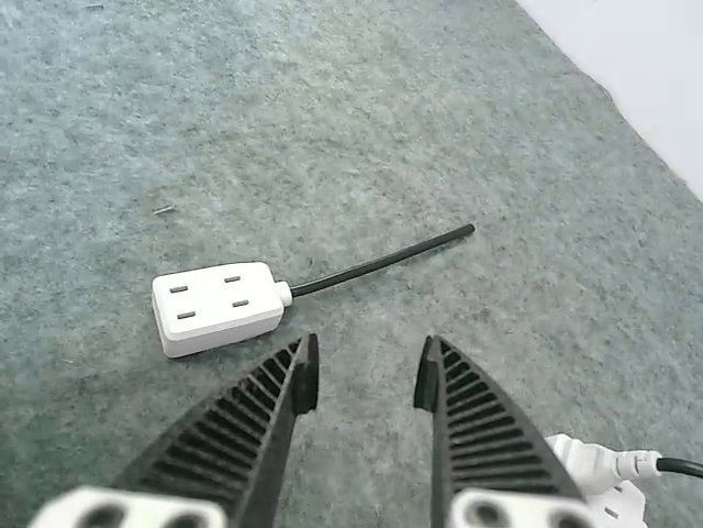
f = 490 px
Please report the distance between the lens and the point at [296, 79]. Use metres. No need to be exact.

0.33m

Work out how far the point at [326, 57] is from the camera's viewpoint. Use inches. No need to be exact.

14in

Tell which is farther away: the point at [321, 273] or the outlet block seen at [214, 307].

the point at [321, 273]

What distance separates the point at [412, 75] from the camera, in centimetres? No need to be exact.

37cm

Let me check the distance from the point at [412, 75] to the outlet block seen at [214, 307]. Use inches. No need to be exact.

10in

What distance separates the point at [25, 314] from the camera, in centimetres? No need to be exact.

20cm

